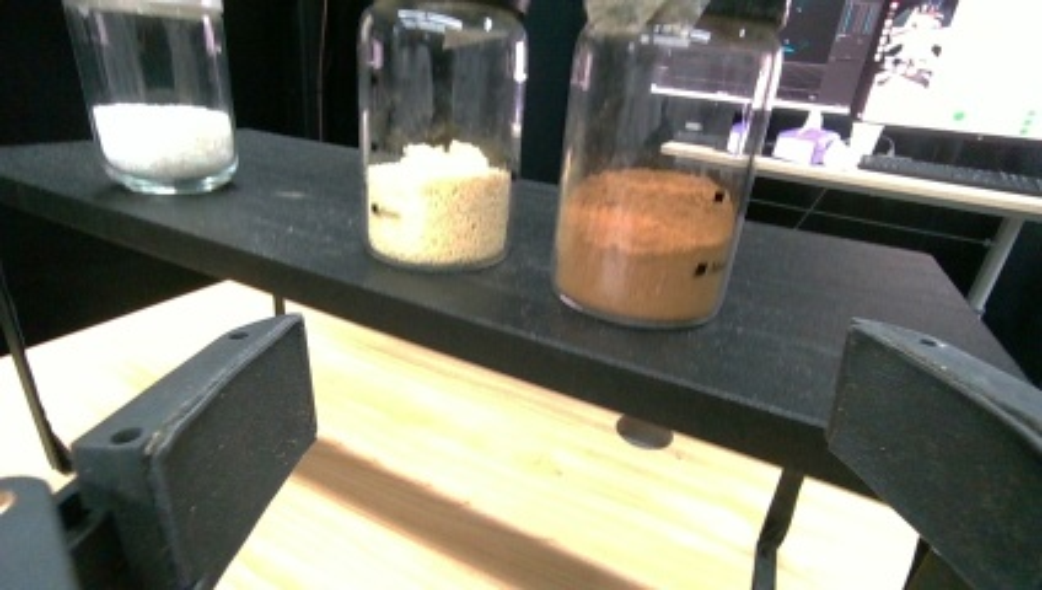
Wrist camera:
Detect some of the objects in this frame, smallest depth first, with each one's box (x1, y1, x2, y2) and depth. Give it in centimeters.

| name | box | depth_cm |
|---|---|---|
| glass jar | [553, 0, 784, 327] | 14.0 |
| glass jar | [359, 0, 526, 270] | 16.5 |
| glass jar | [64, 0, 238, 194] | 22.9 |
| white desk | [664, 143, 1042, 315] | 110.2 |
| black keyboard | [858, 155, 1042, 197] | 122.9 |
| purple tissue box | [772, 128, 840, 165] | 127.2 |
| computer monitor | [855, 0, 1042, 140] | 133.8 |
| white cup | [848, 120, 885, 160] | 145.4 |
| computer monitor | [774, 0, 887, 116] | 148.6 |

